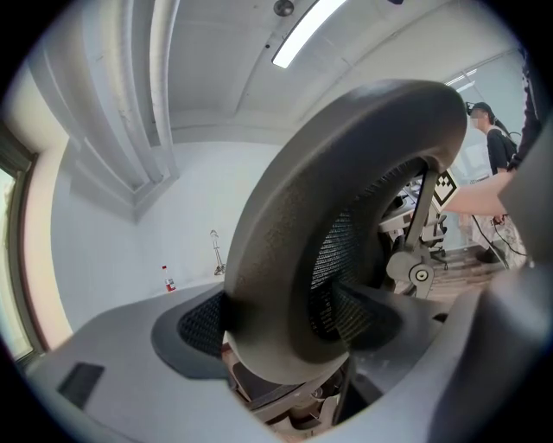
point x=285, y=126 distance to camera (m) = 2.57
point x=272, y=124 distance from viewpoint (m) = 2.38
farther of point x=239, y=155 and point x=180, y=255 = point x=239, y=155
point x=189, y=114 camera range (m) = 1.54
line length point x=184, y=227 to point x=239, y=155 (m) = 1.20
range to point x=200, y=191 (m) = 1.35
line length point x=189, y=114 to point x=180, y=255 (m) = 2.18
